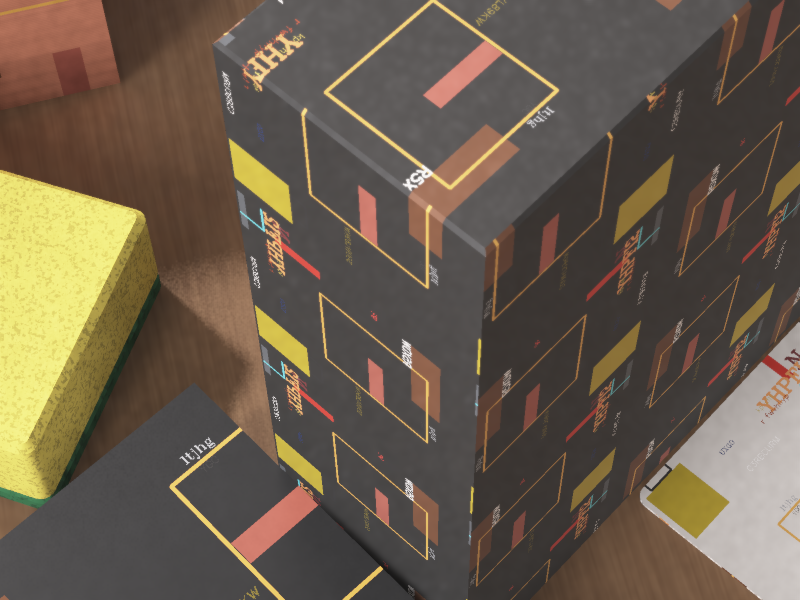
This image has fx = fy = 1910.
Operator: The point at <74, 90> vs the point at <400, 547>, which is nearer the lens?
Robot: The point at <400, 547>
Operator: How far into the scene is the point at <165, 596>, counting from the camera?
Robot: Roughly 17.4 in
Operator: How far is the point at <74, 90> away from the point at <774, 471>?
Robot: Roughly 8.8 in
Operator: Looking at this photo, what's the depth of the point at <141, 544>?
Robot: Roughly 17.7 in
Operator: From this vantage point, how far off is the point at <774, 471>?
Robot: Roughly 19.1 in
